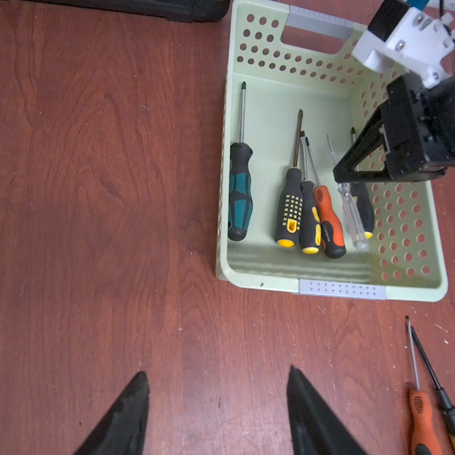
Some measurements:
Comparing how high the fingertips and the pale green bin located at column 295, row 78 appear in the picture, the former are lower.
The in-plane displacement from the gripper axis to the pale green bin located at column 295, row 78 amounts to 10.9 centimeters to the right and 10.8 centimeters up.
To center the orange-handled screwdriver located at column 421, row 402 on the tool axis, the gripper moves 21.5 centimeters to the right and 18.4 centimeters down.
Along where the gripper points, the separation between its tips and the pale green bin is 34.8 centimeters.
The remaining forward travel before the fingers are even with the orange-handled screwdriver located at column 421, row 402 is 10.2 centimeters.
